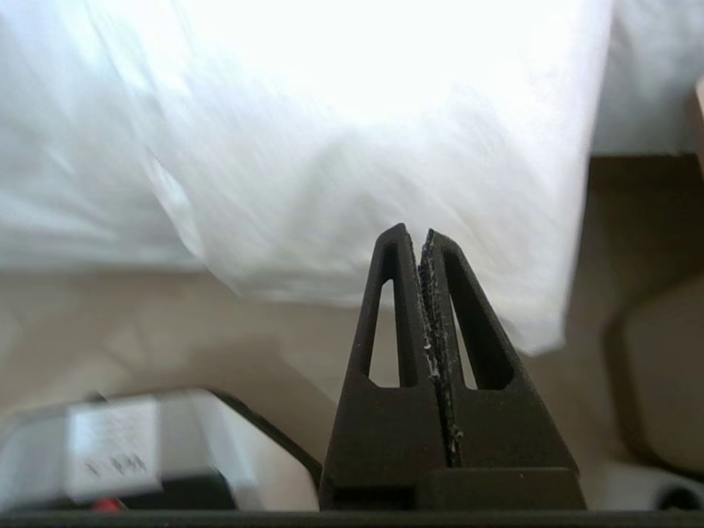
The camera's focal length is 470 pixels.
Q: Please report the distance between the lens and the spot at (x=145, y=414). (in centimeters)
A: 56.4 cm
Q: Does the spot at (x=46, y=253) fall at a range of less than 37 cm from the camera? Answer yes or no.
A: no
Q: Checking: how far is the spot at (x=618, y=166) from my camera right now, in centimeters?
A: 82.2 cm
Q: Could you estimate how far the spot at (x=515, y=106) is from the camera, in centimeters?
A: 32.7 cm
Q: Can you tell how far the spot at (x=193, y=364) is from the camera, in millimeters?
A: 837 mm
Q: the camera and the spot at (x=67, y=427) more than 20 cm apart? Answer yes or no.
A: yes
